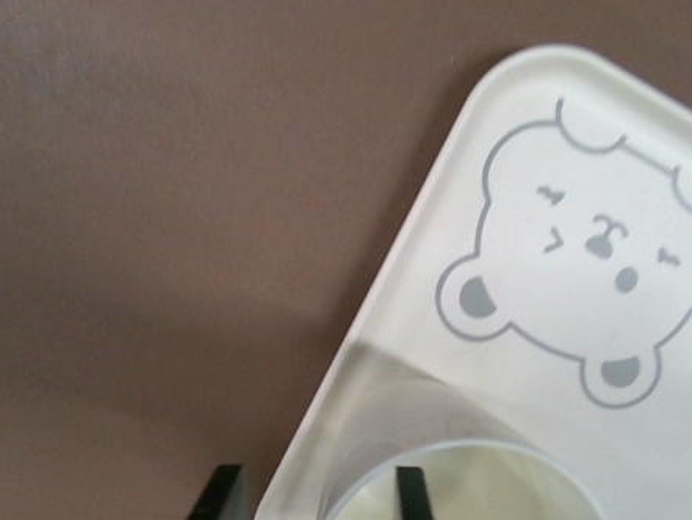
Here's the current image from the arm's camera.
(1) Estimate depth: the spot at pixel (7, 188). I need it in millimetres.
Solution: ~208 mm
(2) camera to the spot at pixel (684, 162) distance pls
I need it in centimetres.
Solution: ~21.4 cm
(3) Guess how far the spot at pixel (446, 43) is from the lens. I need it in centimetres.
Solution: ~21.0 cm
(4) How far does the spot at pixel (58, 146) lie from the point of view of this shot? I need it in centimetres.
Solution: ~20.7 cm
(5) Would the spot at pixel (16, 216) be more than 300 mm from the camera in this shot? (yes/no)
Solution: no
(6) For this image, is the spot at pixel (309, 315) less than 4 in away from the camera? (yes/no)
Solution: no
